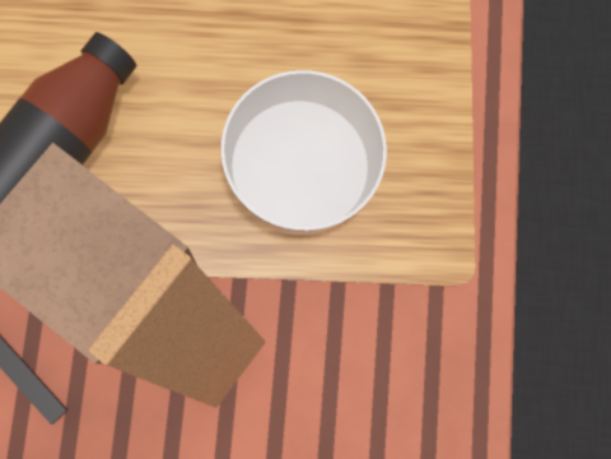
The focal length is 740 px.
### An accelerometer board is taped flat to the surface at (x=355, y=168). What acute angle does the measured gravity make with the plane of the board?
90 deg

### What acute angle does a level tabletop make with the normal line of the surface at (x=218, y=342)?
12 deg

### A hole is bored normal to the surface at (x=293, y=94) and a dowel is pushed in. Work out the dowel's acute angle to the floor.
9 deg

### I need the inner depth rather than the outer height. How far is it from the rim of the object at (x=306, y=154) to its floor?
34 mm

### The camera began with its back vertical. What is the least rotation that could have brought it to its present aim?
78 deg

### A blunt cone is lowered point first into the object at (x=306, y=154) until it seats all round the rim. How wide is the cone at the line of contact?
87 mm

